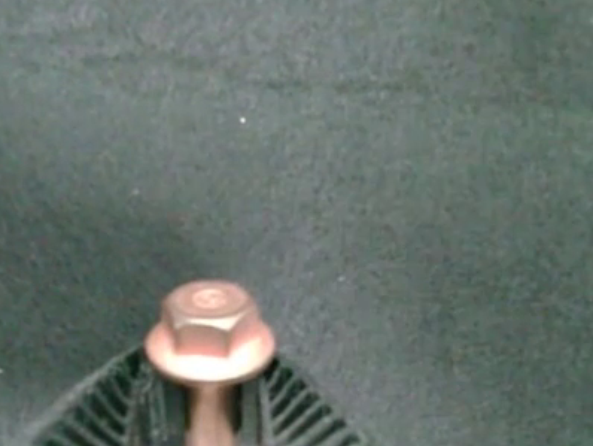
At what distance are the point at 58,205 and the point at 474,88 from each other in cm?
8.5

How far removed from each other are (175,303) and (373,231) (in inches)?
1.81

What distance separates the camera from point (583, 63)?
5.56 inches

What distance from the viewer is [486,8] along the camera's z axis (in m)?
0.14

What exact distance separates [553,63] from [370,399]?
2.98 inches

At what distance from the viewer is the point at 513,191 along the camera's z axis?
139 mm

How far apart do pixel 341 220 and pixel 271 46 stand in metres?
0.04

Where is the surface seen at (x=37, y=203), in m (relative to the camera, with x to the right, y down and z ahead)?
(-0.051, -0.004, 0.132)

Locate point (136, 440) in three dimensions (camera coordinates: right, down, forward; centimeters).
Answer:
(-2.4, 3.2, 9.8)

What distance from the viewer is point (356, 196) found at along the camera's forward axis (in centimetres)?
13.6

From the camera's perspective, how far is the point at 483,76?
0.457ft

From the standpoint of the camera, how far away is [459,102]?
139 mm

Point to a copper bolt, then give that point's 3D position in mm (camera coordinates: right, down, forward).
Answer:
(212, 361), at (-13, 22, 106)

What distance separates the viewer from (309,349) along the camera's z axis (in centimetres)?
13.4

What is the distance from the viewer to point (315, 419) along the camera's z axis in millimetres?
100
